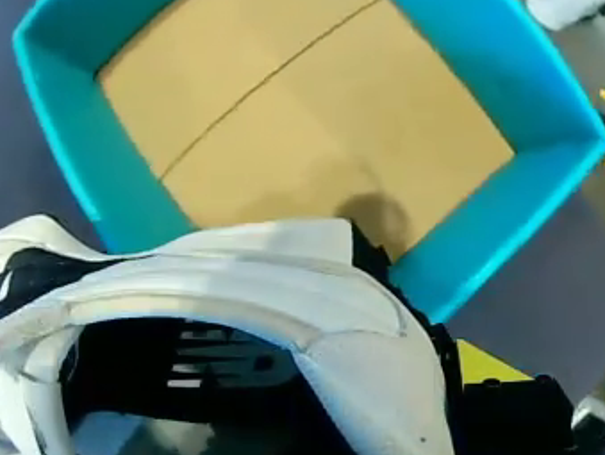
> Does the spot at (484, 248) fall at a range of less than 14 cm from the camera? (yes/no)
no
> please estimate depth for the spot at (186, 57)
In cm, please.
33.7 cm
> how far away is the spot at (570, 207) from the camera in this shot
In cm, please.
33.3 cm
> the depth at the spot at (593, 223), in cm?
33.1 cm
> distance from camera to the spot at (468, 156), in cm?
32.7 cm
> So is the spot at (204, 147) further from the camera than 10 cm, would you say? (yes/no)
yes
